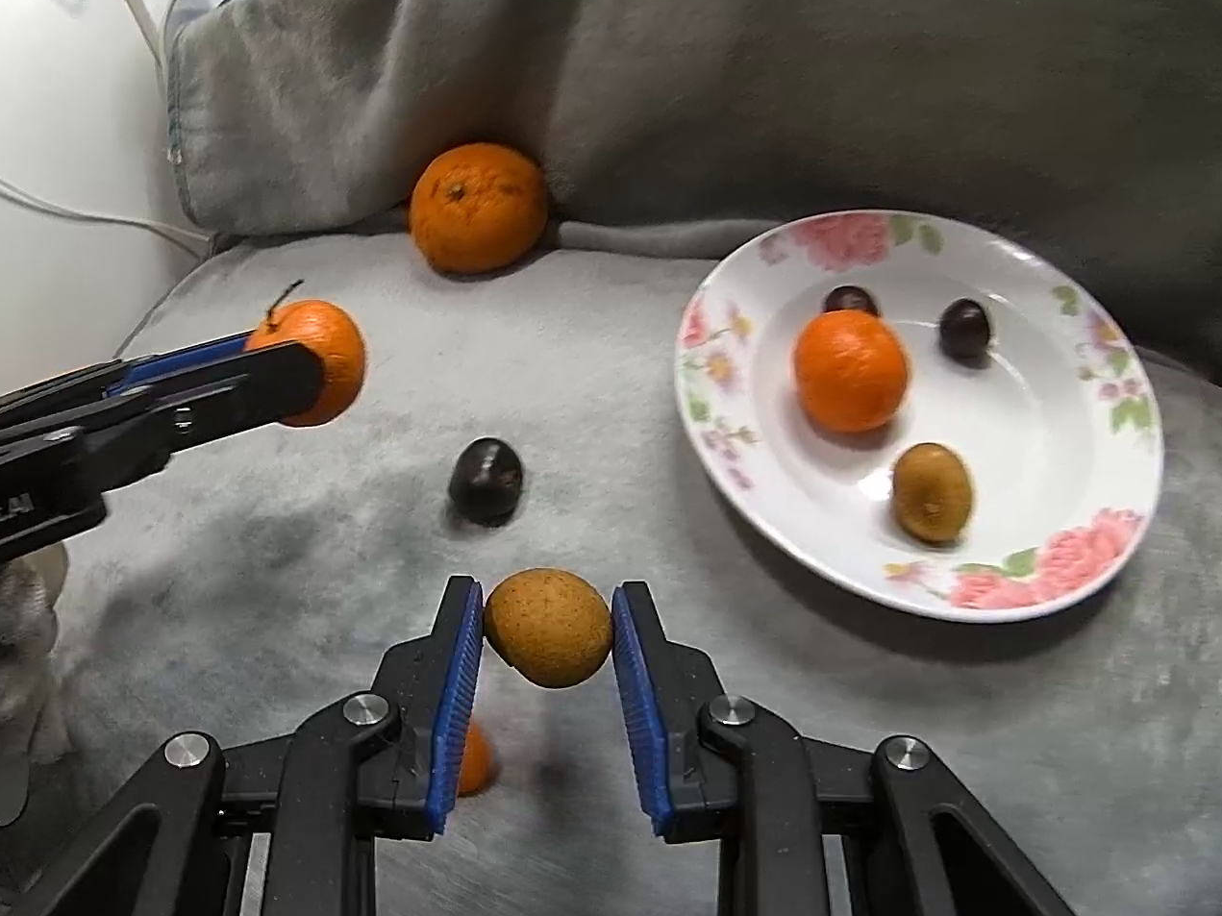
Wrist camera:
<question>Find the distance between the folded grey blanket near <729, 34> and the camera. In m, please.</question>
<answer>Along the camera's viewing axis, the folded grey blanket near <729, 34> is 0.175 m out.</answer>
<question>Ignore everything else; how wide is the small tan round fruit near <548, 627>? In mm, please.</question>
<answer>Side to side, the width of the small tan round fruit near <548, 627> is about 27 mm.</answer>
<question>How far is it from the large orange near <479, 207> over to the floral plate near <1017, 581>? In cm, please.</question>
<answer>The distance from the large orange near <479, 207> to the floral plate near <1017, 581> is 26.6 cm.</answer>
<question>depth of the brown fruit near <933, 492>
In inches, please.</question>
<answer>The brown fruit near <933, 492> is at a depth of 5.4 in.</answer>
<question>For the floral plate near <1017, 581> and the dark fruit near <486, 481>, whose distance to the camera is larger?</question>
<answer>Seen from the camera, of the floral plate near <1017, 581> and the dark fruit near <486, 481> the further one is the dark fruit.</answer>
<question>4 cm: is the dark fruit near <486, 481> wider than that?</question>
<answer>no</answer>
